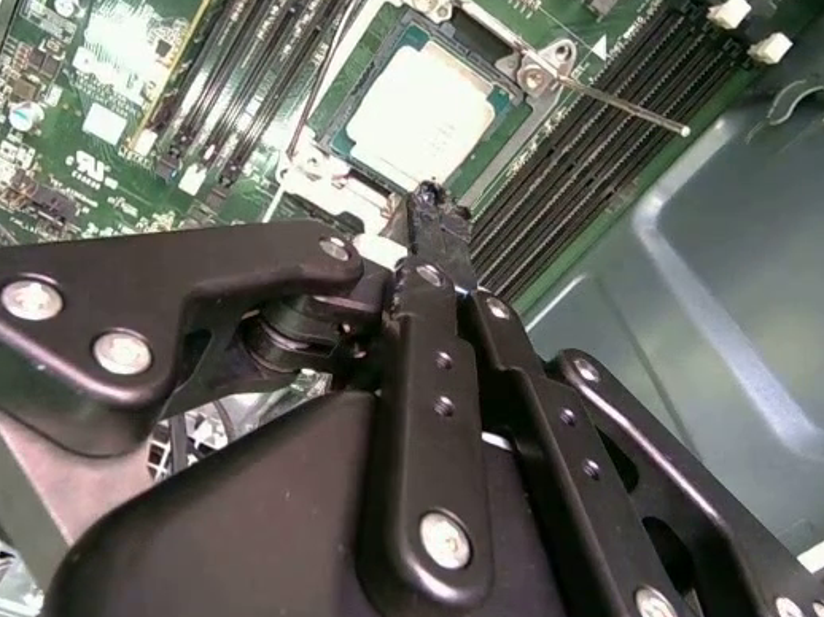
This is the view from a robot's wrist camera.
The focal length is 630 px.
Operator: Toward the thin locking lever: must the cpu shift left or right in the frame? Format: JSON
Robot: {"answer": "right"}
Operator: Is the cpu less than 89 mm wide from edge to edge? Format: JSON
Robot: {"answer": true}
